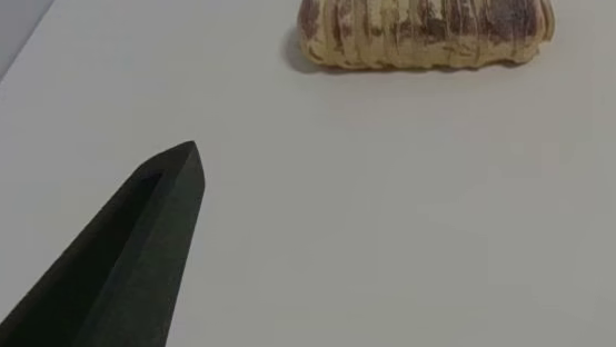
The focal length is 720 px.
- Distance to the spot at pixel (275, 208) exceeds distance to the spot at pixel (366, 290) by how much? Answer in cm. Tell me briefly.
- by 5.0 cm
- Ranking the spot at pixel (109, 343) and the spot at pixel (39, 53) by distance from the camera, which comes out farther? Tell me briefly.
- The spot at pixel (39, 53).
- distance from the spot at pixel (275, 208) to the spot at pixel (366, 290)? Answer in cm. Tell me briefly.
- Approximately 7.4 cm.
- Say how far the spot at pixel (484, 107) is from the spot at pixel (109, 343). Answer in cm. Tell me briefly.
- My estimate is 34.2 cm.
